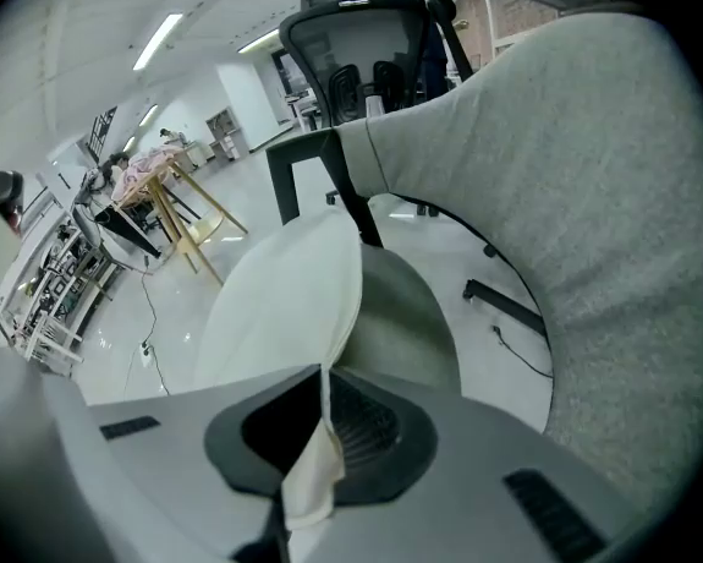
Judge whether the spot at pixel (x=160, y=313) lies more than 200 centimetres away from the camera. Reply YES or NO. NO
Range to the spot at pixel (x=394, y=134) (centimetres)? 19.2 centimetres
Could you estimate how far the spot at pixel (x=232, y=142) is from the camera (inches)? 127.7 inches
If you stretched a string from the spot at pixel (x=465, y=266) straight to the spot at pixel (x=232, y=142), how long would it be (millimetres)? 5263 millimetres
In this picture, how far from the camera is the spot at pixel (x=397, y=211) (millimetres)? 1107 millimetres
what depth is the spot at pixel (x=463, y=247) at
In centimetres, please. 85.4 centimetres
